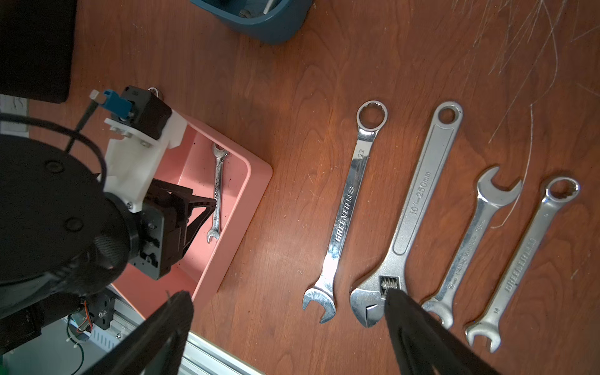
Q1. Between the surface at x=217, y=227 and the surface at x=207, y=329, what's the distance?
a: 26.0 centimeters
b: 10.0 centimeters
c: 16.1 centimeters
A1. c

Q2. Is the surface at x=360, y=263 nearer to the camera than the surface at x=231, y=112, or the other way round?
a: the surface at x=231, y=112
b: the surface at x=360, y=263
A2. b

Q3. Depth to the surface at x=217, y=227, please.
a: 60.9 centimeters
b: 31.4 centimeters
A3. b

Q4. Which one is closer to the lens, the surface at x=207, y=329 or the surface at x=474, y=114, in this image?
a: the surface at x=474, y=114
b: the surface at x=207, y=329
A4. a

